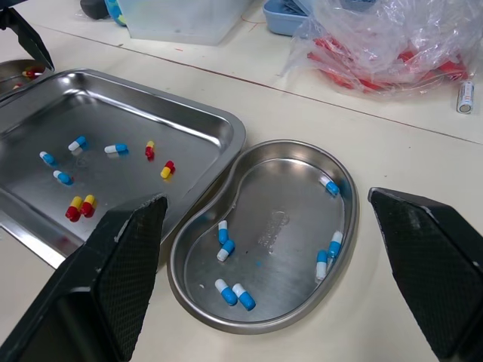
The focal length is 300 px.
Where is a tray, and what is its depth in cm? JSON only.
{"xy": [282, 216], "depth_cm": 24.9}
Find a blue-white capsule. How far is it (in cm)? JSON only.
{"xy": [229, 246], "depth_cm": 22.5}
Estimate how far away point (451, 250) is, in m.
0.064
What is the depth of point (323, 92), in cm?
36.6
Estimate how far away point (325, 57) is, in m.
0.370
